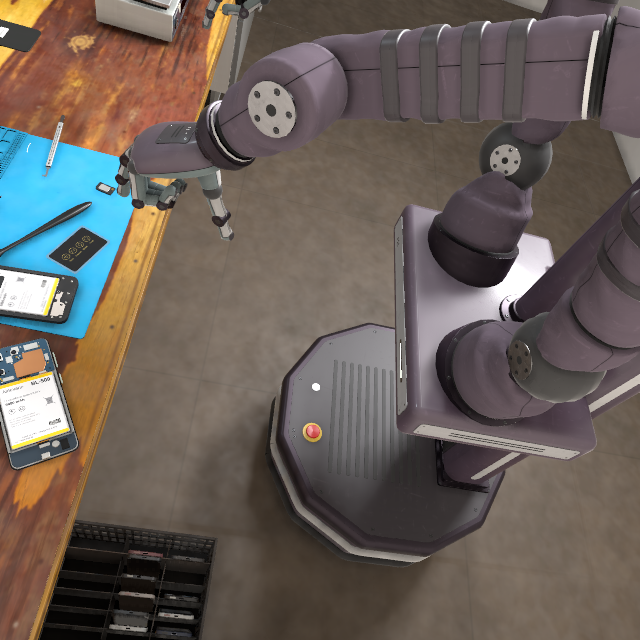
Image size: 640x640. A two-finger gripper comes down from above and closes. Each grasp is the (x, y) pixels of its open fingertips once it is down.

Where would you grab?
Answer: [[309, 418], [315, 446]]

